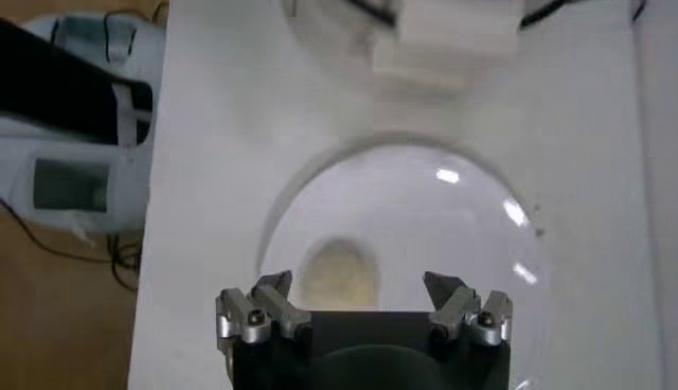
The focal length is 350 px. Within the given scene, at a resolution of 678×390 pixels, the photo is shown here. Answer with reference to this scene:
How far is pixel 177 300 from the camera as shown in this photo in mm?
360

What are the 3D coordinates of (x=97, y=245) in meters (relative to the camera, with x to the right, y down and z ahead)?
(-0.756, 0.142, 1.075)

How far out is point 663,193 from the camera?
415mm

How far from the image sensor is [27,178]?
828mm

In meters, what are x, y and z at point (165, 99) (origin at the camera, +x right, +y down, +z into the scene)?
(-0.197, -0.111, 0.387)

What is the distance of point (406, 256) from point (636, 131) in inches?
13.32

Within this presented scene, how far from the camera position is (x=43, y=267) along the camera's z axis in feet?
3.46

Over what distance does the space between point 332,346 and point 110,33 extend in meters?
1.09

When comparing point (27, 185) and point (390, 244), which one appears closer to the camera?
point (390, 244)

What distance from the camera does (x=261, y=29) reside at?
0.41 m

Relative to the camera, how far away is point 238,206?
0.38 m

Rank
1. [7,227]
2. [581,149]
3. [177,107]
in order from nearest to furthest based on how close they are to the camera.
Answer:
[177,107]
[581,149]
[7,227]

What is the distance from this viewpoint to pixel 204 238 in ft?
1.22

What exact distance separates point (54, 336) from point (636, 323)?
4.515 ft

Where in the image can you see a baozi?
(339,273)

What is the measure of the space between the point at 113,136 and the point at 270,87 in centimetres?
63.7

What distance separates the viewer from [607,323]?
0.40 metres
